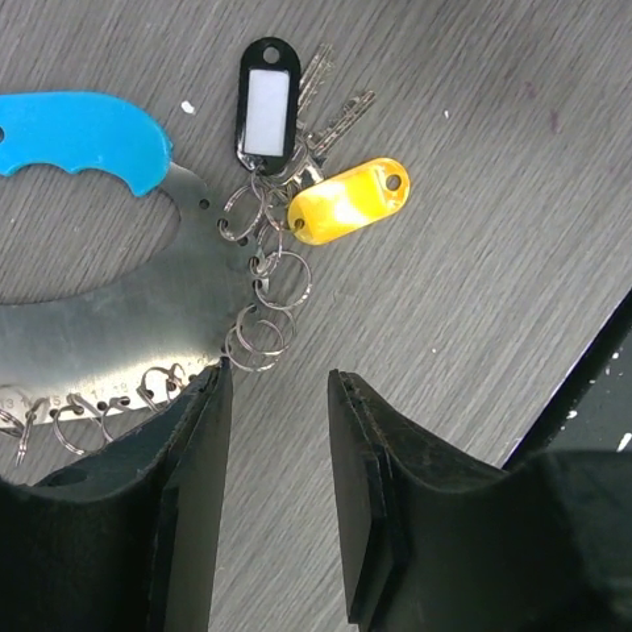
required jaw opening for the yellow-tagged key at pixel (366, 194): 21 mm
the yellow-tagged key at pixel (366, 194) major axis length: 48 mm
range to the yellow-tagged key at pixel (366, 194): 194 mm
